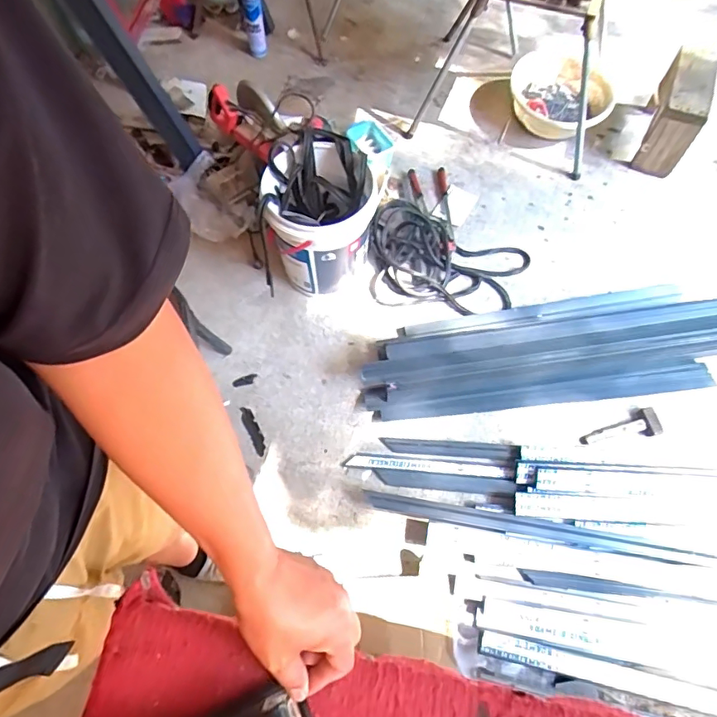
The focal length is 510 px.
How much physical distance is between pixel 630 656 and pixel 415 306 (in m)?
1.08

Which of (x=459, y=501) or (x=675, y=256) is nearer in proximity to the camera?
(x=459, y=501)

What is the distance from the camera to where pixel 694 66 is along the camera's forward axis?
1.80m

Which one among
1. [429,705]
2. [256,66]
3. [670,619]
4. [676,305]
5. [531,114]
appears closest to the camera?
[429,705]

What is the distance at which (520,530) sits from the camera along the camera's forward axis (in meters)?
1.32

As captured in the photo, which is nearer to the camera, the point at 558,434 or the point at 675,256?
the point at 558,434

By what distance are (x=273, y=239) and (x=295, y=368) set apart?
38.6cm

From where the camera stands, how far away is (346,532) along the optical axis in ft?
4.43

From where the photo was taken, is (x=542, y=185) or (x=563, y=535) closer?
(x=563, y=535)

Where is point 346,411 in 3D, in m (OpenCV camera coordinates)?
(-0.035, 0.156, 1.483)

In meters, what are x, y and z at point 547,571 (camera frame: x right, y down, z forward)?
(0.484, 0.545, 1.297)

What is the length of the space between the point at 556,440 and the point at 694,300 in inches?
26.16

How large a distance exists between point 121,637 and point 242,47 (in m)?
2.38

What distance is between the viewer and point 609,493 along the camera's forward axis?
1.36 metres

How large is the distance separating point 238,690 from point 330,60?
2.32m

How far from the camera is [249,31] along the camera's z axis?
6.887ft

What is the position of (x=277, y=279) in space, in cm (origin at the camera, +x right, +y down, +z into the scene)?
(-25.9, -25.3, 162.6)

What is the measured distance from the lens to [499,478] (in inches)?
55.02

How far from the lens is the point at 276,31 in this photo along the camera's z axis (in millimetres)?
2367

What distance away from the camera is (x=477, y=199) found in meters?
1.83

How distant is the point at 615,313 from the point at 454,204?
0.66 m

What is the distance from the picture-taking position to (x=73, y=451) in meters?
0.48

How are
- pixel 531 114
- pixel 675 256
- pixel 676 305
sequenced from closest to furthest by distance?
pixel 676 305, pixel 675 256, pixel 531 114
